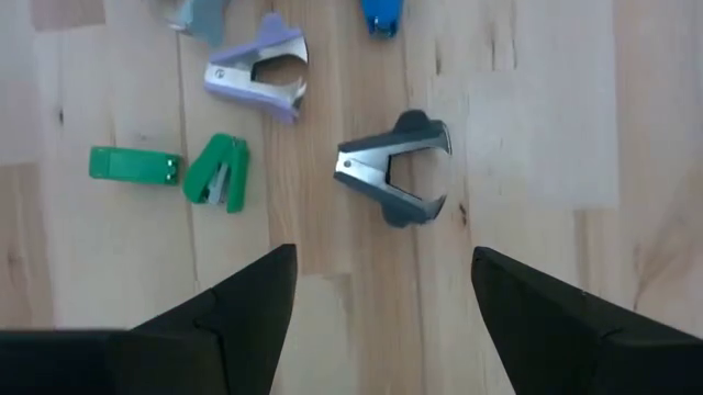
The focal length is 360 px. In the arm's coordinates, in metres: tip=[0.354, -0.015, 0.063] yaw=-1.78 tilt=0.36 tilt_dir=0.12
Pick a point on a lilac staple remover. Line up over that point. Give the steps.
Lilac staple remover: at (279, 42)
Where the gripper would land: (391, 233)
Gap right in the image ≈ -0.055 m
Gap up in the image ≈ 0.095 m
Image right, in the arm's axes = (cos(yaw), sin(yaw)) = (cos(-1.78), sin(-1.78)) = (-0.208, -0.978)
Image up, in the arm's axes = (-sin(yaw), cos(yaw)) = (0.978, -0.208)
Move = gap right × image right + gap up × image up = -0.055 × (-0.208, -0.978) + 0.095 × (0.978, -0.208) = (0.104, 0.034) m
Goal = tip + move = (0.354, -0.015) + (0.104, 0.034) = (0.458, 0.019) m
Length of the move = √(0.104² + 0.034²) = 0.109 m
Lined up before the move (within 0.02 m)? 0.109 ≥ 0.02, so no
